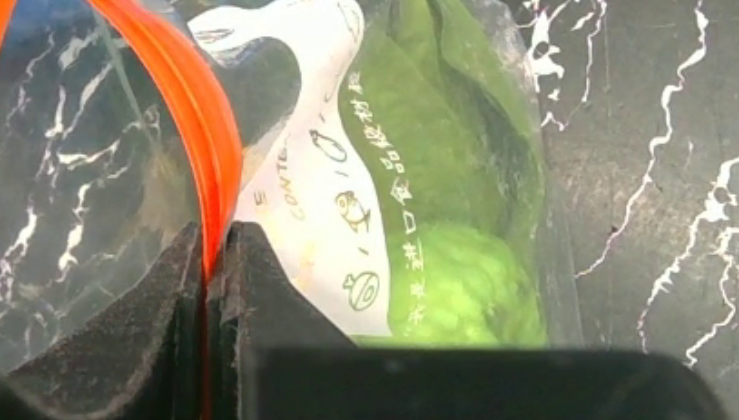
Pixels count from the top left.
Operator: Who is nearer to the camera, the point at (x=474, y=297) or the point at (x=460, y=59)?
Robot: the point at (x=474, y=297)
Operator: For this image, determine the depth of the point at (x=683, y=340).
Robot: Roughly 357 millimetres from the viewpoint.
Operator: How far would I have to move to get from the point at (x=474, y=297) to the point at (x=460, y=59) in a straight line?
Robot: 97 millimetres
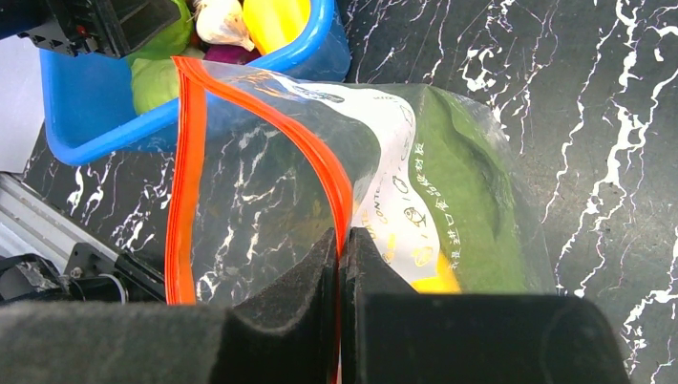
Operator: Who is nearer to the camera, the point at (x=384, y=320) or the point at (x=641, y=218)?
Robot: the point at (x=384, y=320)
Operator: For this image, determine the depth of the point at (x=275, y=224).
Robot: Roughly 200 millimetres from the viewpoint.
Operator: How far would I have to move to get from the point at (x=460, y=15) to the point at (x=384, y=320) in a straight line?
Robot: 400 millimetres
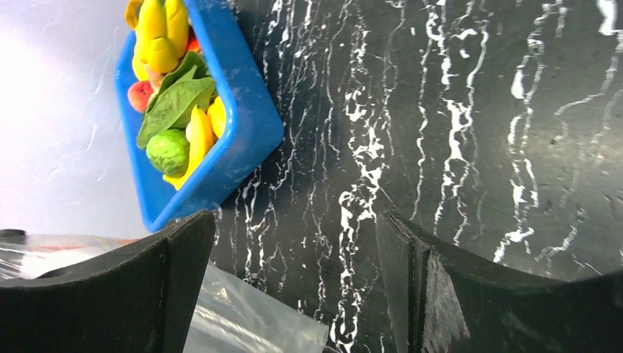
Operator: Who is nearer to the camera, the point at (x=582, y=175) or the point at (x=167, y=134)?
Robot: the point at (x=582, y=175)
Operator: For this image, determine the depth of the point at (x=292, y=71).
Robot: Roughly 493 millimetres from the viewpoint.
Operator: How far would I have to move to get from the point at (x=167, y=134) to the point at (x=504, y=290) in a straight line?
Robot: 498 millimetres
